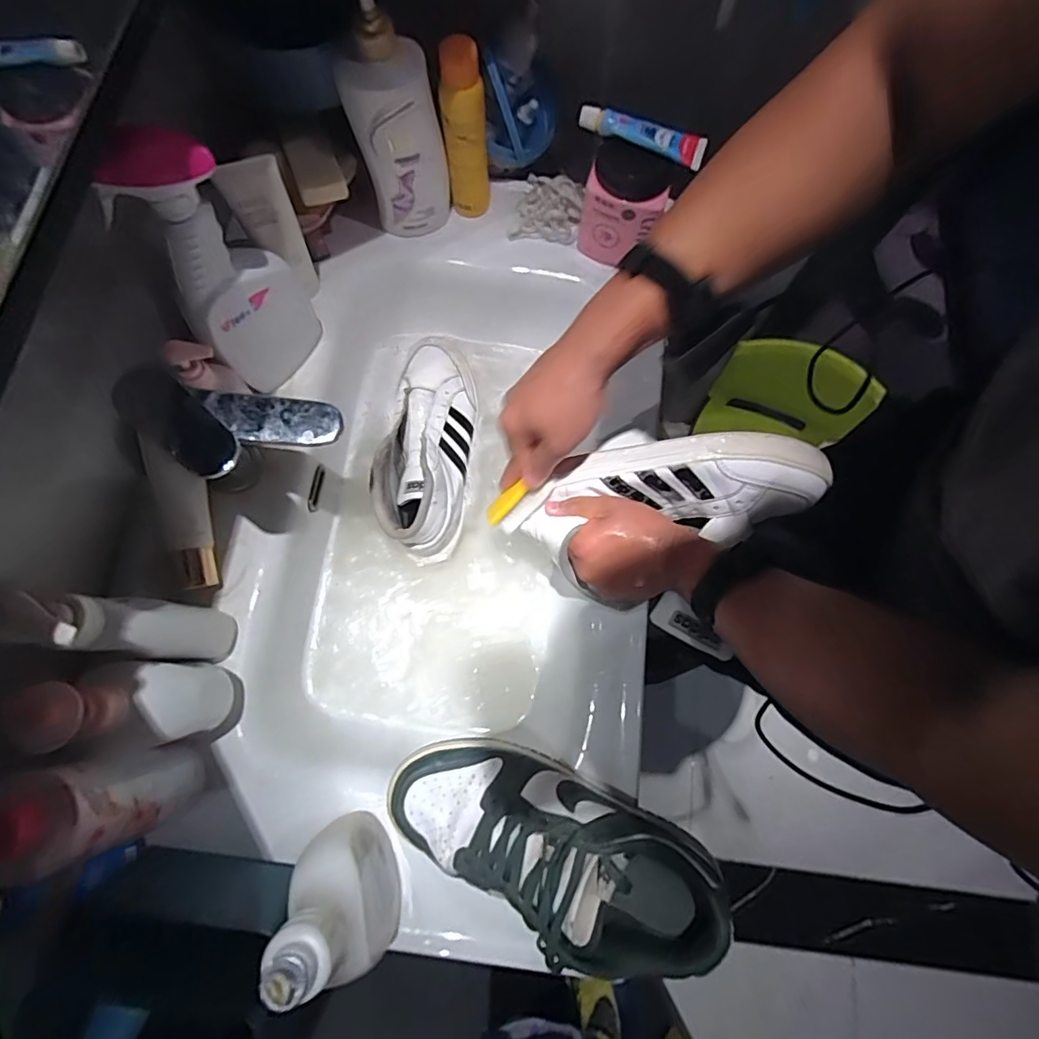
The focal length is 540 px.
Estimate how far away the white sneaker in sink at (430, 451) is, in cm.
63.7
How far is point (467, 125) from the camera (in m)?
0.553
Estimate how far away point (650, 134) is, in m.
0.517
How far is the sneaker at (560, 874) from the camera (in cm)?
42.6
